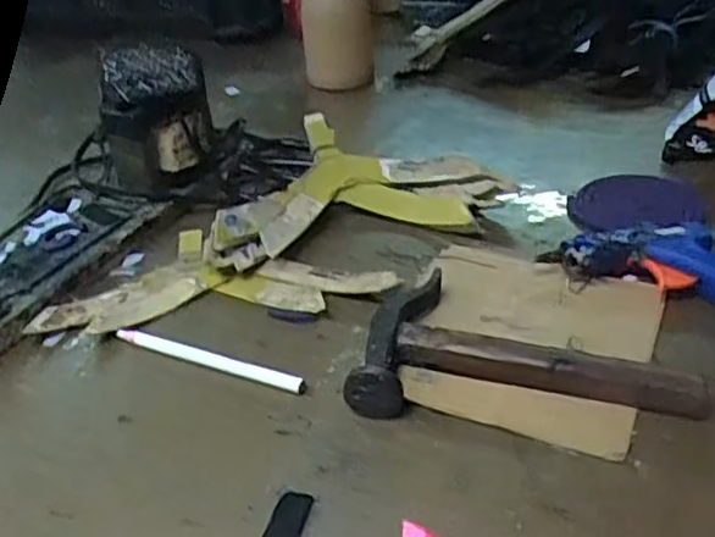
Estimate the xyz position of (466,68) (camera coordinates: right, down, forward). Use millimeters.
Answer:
(139, -253, 940)

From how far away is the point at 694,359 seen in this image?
431mm

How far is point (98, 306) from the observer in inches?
20.76

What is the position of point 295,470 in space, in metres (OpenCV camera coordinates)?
(-0.033, 0.107, 0.392)

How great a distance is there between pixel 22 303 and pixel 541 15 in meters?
0.62

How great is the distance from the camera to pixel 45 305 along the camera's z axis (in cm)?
51.2

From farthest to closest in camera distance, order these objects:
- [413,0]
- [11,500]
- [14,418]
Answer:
[413,0]
[14,418]
[11,500]

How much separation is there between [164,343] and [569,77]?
536mm

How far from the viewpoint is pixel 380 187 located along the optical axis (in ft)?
2.01

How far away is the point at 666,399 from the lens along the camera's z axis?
0.40 meters

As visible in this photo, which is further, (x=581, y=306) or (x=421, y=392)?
(x=581, y=306)

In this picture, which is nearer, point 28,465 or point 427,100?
point 28,465

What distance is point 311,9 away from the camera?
33.69 inches

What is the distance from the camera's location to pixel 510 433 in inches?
15.91

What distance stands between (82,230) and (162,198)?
0.07 m

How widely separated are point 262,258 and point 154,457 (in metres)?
0.18

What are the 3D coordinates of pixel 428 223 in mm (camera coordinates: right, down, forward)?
(56, -35, 581)

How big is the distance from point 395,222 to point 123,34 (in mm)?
512

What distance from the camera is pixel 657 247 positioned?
0.50 m

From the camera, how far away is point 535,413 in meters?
0.41

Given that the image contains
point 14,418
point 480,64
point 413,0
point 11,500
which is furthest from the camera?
point 413,0

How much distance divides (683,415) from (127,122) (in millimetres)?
455
